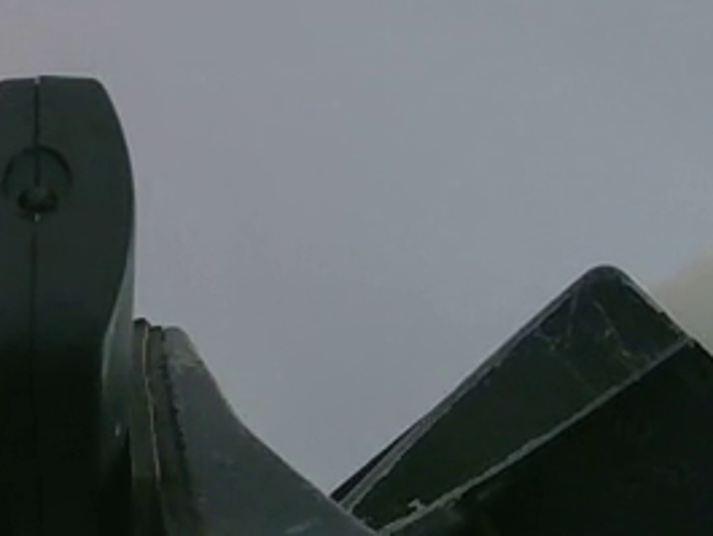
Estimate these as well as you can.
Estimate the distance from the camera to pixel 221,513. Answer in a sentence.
That's 9.6 centimeters.

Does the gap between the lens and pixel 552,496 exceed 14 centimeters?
yep

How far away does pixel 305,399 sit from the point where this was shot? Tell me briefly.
Roughly 87.3 centimeters from the viewpoint.

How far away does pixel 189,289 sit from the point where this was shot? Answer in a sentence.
I'd estimate 85.0 centimeters.

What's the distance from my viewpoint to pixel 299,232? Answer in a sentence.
That's 84.7 centimeters.

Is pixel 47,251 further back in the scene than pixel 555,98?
nope

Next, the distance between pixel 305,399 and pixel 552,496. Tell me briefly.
Straight line: 64.8 centimeters.

